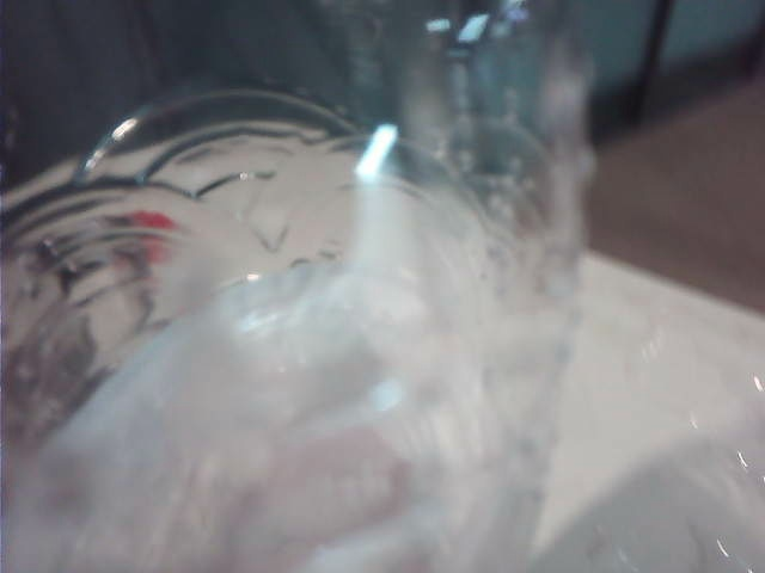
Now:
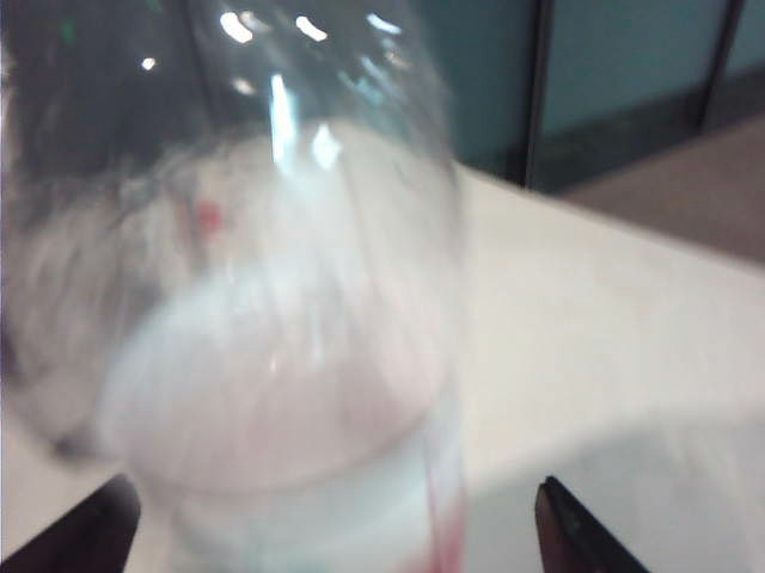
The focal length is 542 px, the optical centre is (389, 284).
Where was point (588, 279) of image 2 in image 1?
[567, 327]
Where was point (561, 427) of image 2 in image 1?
[556, 505]
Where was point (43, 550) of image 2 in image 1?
on the gripper
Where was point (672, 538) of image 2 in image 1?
out of view
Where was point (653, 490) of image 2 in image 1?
out of view
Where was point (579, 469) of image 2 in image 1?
[579, 556]
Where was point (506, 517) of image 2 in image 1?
out of view
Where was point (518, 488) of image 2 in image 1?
out of view
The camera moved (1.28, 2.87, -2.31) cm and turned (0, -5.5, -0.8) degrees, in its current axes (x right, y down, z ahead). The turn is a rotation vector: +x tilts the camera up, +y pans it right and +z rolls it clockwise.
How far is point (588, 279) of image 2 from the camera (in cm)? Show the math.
Match in image 1: (567, 327)
Lens distortion: small
Corrected for the turn = (567, 327) rotated by (0, 5.5, 0.8) degrees = (626, 332)
Shift in y = 332 - 279 = 53 px
Pixels from centre = 332 - 284 = 48 px
Depth = (focal length · move down - pixels from centre · move ahead) / shift = (542 · 2.87 - 48 · (-2.31)) / 53 = (1555.54 - (-110.88)) / 53 = 1666.42 / 53 = 31.4 cm
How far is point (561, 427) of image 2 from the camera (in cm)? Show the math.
Match in image 1: (556, 505)
Lens distortion: small
Corrected for the turn = (556, 505) rotated by (0, 5.5, 0.8) degrees = (612, 516)
Shift in y = 516 - 427 = 89 px
Pixels from centre = 516 - 284 = 232 px
Depth = (focal length · move down - pixels from centre · move ahead) / shift = (542 · 2.87 - 232 · (-2.31)) / 89 = (1555.54 - (-535.92)) / 89 = 2091.46 / 89 = 23.5 cm
